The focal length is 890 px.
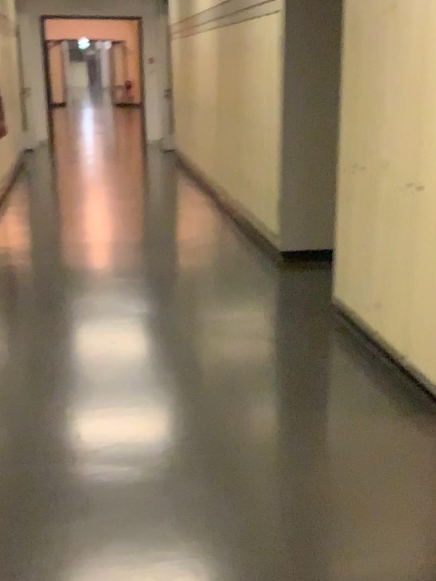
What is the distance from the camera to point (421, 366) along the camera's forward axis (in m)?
3.79

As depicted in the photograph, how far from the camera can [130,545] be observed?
2689 mm

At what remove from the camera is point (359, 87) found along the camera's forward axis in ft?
15.1

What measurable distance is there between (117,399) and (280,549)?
143 cm

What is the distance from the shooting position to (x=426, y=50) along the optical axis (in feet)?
12.0

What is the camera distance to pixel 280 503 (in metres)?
2.93

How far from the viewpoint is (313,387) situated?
3988 mm

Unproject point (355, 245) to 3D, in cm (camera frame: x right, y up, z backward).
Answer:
(74, 24, -478)

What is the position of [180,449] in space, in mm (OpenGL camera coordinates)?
(-144, -611, -3371)

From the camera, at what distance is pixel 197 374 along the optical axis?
4185 millimetres

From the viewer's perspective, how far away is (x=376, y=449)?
3.32 metres

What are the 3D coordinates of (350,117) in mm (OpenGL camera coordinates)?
(712, 925, -4776)

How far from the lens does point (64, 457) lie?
331 centimetres
